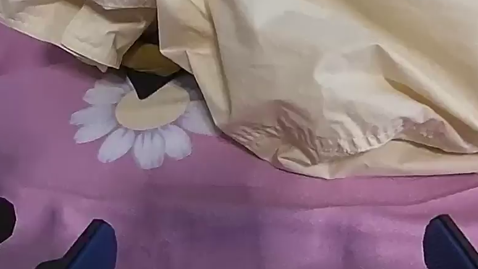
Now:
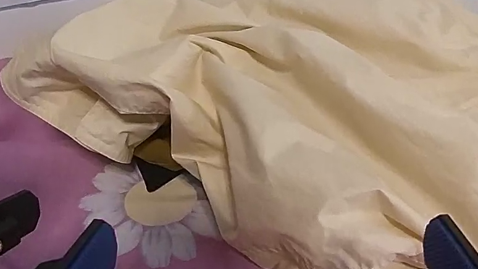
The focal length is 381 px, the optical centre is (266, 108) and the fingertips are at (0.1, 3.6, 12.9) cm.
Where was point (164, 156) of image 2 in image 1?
[154, 59]
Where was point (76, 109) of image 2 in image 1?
[62, 19]
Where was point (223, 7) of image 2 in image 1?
out of view
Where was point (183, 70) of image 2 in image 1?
out of view
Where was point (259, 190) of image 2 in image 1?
[250, 59]
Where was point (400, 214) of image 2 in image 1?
[404, 73]
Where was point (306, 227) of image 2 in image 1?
[303, 90]
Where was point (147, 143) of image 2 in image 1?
[136, 47]
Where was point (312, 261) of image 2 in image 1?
[312, 131]
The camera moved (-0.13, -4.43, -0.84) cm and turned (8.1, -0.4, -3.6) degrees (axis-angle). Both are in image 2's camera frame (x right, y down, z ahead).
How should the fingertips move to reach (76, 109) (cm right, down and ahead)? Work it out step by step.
Same point in image 1: (62, 19)
Lens distortion: too large to triangulate
Estimated depth ≈ 27.8 cm
Right of the camera ≈ -15.3 cm
Down from the camera ≈ 0.1 cm
Offset = (right, down, depth) − fingertips = (-15.3, 0.1, 27.8) − (0.1, 3.6, 12.9) = (-15.4, -3.5, 14.9) cm
Between the fingers? no
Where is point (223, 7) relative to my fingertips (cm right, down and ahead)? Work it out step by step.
Same point in image 1: out of view, so can't triangulate
Estimated depth ≈ 32.6 cm
Right of the camera ≈ -3.8 cm
Down from the camera ≈ -8.8 cm
Offset = (right, down, depth) − fingertips = (-3.8, -8.8, 32.6) − (0.1, 3.6, 12.9) = (-3.9, -12.4, 19.7) cm
Between the fingers? no
